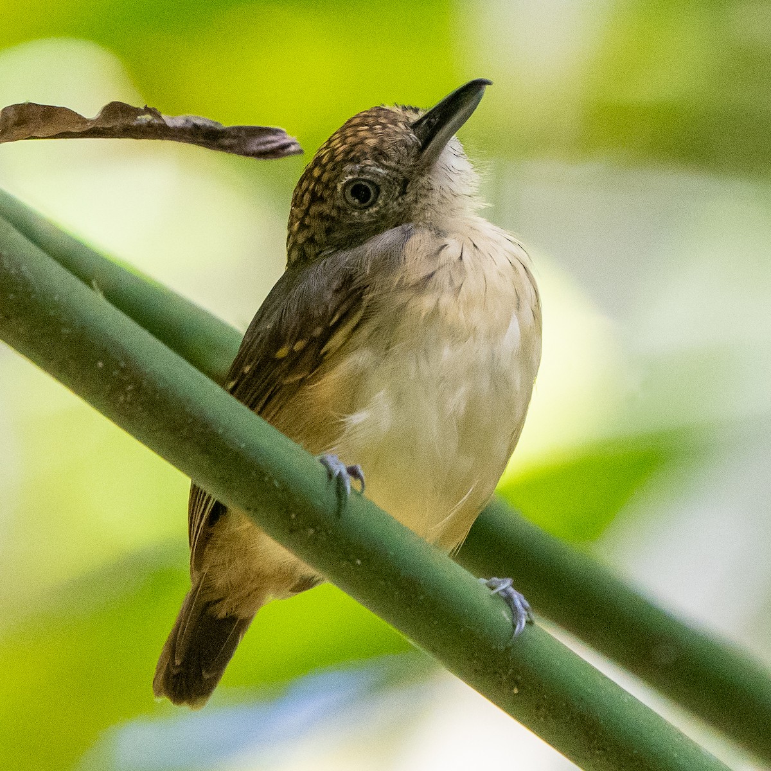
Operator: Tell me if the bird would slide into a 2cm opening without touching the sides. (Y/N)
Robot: N
